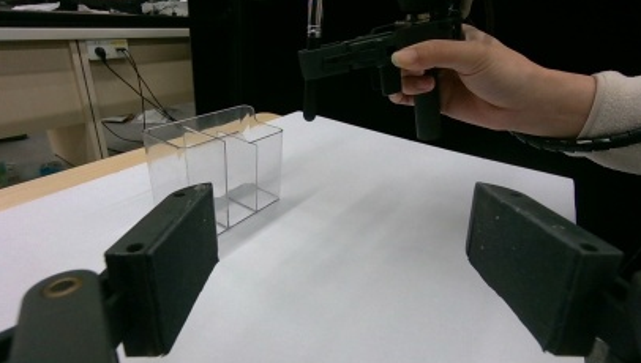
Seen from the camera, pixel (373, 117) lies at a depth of 1.175 m.
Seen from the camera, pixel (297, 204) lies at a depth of 0.401 m.
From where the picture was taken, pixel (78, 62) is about 1.359 m away.
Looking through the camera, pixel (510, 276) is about 0.084 m away.
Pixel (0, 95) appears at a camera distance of 1.236 m.
